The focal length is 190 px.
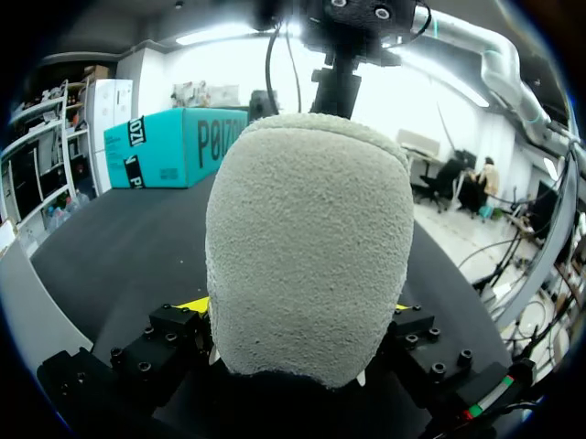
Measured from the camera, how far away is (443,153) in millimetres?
2831

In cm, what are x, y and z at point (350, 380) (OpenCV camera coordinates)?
(2.2, 6.1, 5.5)

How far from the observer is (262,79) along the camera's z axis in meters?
2.307

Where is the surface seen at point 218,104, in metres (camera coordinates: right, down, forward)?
(-1.108, -1.769, 2.277)

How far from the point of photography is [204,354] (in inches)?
2.77

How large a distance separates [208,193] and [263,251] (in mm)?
306

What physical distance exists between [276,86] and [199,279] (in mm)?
3074

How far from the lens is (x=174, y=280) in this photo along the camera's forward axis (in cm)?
14.2

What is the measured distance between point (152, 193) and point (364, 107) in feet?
10.543

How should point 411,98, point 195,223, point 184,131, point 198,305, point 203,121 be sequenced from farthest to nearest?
point 411,98
point 203,121
point 184,131
point 195,223
point 198,305

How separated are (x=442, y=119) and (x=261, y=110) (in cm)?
335.6

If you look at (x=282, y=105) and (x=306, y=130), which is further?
(x=282, y=105)

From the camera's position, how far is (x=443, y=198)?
2620 mm

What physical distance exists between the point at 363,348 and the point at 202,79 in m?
3.657

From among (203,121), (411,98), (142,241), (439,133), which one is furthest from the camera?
(439,133)

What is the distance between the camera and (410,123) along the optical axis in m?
2.624

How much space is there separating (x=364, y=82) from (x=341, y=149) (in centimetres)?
339.4

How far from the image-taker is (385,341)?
0.068 m

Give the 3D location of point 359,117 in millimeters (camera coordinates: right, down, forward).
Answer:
(1044, -1725, 2623)

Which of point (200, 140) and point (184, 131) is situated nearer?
point (184, 131)

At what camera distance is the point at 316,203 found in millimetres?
50

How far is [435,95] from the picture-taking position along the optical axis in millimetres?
2255

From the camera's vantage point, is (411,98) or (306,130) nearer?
(306,130)
